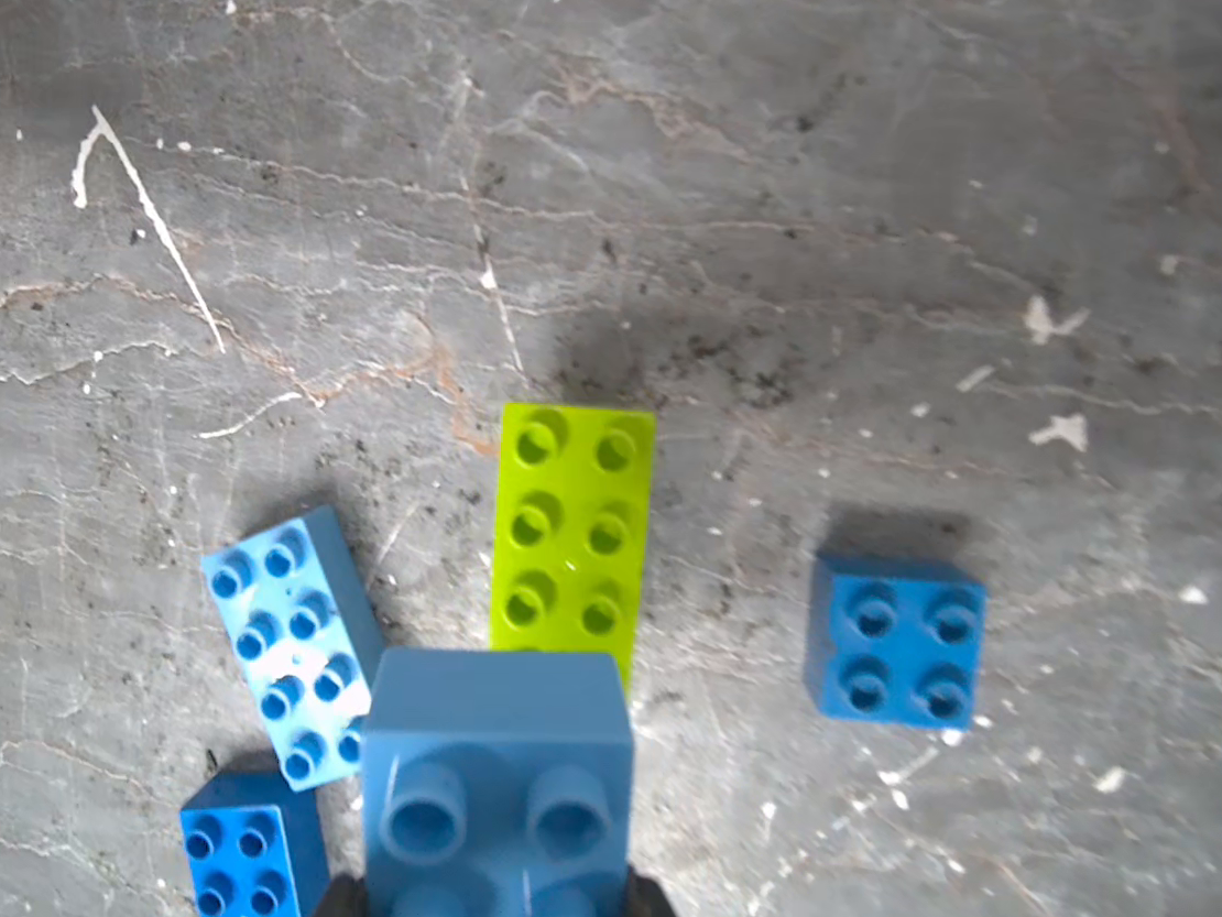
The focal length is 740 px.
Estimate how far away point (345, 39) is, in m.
0.186
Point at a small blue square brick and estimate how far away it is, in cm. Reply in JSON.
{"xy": [898, 644], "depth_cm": 16.5}
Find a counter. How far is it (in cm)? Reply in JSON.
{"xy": [1091, 168], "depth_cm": 16.2}
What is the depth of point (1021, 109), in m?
0.163
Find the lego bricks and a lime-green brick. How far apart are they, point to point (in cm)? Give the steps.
Lego bricks: at (290, 650), depth ≈ 19.2 cm
Lime-green brick: at (574, 523), depth ≈ 15.5 cm
Offset in the image plane ≈ 7.7 cm
Depth offset = 19.2 − 15.5 = 3.7 cm
Straight-line distance = √(offset in the image plane² + depth offset²) = √(7.7² + 3.7²) = 8.5 cm
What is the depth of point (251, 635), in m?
0.191
